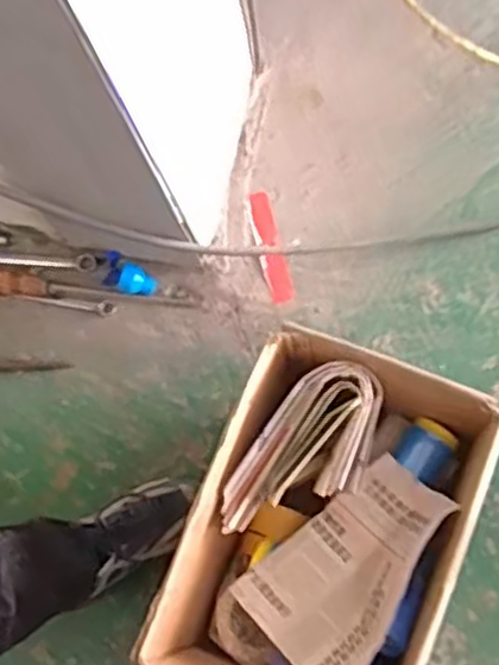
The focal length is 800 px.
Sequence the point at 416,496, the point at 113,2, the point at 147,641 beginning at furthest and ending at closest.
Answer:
the point at 113,2 → the point at 416,496 → the point at 147,641

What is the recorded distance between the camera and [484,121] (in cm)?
131.4

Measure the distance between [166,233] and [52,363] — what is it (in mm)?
293

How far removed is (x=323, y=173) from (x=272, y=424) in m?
0.553

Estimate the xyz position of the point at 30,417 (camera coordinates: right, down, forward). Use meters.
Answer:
(-0.331, 0.135, 1.285)

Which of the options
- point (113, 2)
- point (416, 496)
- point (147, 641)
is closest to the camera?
point (147, 641)

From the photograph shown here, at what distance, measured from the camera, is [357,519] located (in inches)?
39.22

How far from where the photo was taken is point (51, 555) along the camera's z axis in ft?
3.311

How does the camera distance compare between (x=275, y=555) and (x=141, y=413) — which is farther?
(x=141, y=413)

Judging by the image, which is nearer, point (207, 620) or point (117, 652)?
point (207, 620)

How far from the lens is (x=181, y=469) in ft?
4.052

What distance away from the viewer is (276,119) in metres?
1.379

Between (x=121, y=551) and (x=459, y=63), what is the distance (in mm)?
953

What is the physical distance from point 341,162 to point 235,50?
235 millimetres

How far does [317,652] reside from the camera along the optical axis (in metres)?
0.898

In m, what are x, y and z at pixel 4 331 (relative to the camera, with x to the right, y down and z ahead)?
(-0.373, 0.004, 1.311)

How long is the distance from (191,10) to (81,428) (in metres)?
0.635

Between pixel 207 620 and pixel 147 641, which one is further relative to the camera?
pixel 207 620

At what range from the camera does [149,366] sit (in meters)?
1.293

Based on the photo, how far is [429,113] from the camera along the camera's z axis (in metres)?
1.347

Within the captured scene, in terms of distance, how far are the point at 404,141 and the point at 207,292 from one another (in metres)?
0.419

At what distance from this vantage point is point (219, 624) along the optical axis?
3.354ft

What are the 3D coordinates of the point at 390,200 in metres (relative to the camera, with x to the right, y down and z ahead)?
(0.231, -0.214, 1.310)
